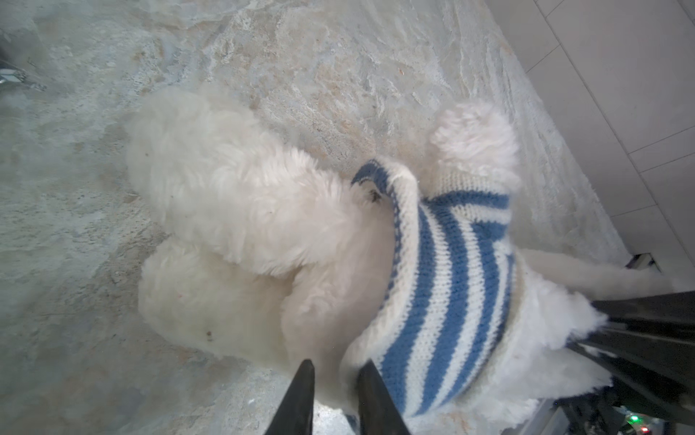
Prompt: Along the gripper's axis, how far is the fluffy white plush teddy bear at 305,263 ahead of the jaws, in inches? Tell me briefly.
Response: Estimated 1.2in.

Prompt: How far would my fingertips travel in a straight line to get to the striped sweater at 430,337, in inches? Tell me briefly.
Response: About 1.5in from the striped sweater at 430,337.

Prompt: In this wrist-cam shot, is the fluffy white plush teddy bear at 305,263 on the left or the right side of the fingers? Tell me briefly.
Response: That's left.

